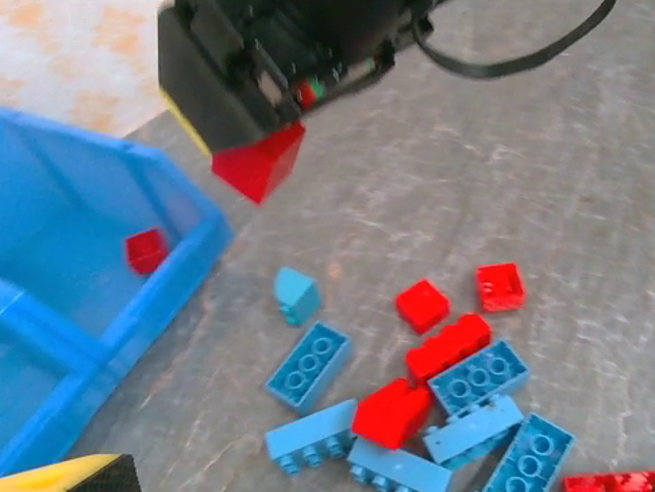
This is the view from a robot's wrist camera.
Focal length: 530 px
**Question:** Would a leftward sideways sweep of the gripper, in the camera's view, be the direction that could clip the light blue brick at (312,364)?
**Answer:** yes

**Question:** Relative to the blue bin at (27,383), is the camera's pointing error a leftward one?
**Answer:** no

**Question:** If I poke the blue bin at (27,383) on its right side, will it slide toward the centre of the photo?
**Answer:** no

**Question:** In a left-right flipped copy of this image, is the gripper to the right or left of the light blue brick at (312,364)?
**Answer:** left

